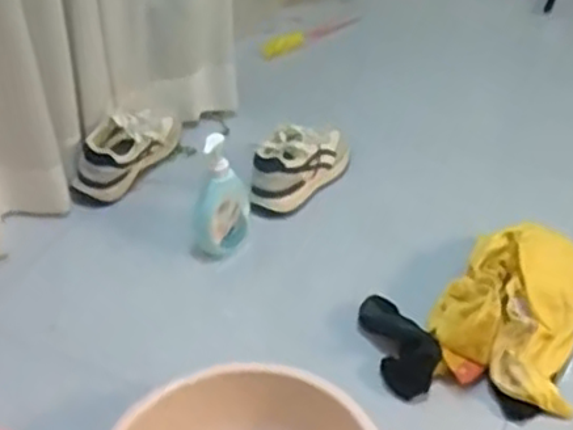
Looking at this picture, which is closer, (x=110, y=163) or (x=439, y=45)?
(x=110, y=163)

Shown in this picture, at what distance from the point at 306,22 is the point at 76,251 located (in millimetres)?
965

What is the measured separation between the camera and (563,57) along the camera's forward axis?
2145mm

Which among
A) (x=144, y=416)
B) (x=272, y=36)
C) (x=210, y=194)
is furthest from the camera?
(x=272, y=36)

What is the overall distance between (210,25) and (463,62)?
848 mm

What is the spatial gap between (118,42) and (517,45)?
1176 mm

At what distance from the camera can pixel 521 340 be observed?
110.6 centimetres

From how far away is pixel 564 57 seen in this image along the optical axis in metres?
2.144

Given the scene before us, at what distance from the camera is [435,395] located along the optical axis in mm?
1108

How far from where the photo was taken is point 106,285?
1.390 m

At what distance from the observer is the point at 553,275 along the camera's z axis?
1165mm

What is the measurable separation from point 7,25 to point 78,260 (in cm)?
40.6

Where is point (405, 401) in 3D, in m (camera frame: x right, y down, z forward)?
(0.164, 0.257, 1.104)

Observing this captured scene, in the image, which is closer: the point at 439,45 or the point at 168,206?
the point at 168,206

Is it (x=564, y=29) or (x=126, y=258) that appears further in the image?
(x=564, y=29)

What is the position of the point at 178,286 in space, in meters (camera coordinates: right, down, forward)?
(-0.188, 0.125, 1.414)

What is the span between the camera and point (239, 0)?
6.616 ft

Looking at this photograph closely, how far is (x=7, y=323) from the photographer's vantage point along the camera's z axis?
1295 millimetres

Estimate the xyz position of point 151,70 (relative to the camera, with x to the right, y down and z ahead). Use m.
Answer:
(-0.267, -0.287, 1.602)

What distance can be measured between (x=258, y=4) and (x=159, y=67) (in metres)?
0.540

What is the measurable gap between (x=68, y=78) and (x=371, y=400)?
0.773m

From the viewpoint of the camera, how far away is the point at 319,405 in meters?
1.022

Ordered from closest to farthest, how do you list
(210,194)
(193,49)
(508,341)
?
1. (508,341)
2. (210,194)
3. (193,49)
